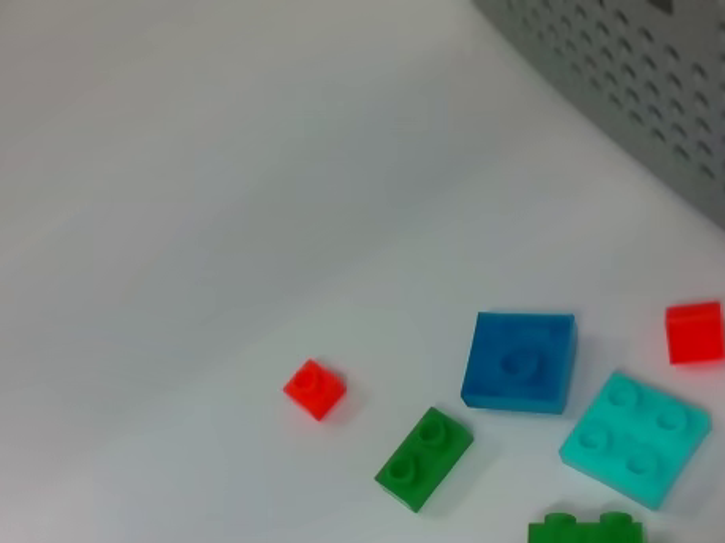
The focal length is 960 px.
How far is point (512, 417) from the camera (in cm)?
31.3
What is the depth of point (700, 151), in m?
0.27
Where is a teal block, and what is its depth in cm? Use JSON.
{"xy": [635, 439], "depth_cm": 28.3}
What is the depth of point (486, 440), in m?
0.31
